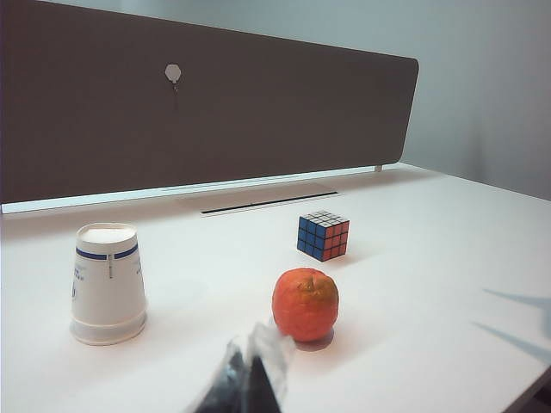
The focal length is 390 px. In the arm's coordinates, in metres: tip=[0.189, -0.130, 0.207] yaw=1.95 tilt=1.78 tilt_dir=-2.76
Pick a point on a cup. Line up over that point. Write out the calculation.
Cup: at (109, 303)
Going straight down, the gripper lands: below the picture
Error right in the picture ≈ -0.153 m
Error up in the picture ≈ 0.254 m
Picture right, in the arm's axes = (cos(yaw), sin(yaw)) = (cos(1.95), sin(1.95)) = (-0.370, 0.929)
Picture up, in the arm's axes = (-sin(yaw), cos(yaw)) = (-0.929, -0.370)
Move = error right × picture right + error up × picture up = -0.153 × (-0.370, 0.929) + 0.254 × (-0.929, -0.370) = (-0.179, -0.236) m
Goal = tip + move = (0.189, -0.130) + (-0.179, -0.236) = (0.010, -0.366) m
Length of the move = √((-0.179)² + (-0.236)²) = 0.296 m
Lined up to begin with (within 0.02 m)? 0.296 ≥ 0.02, so no
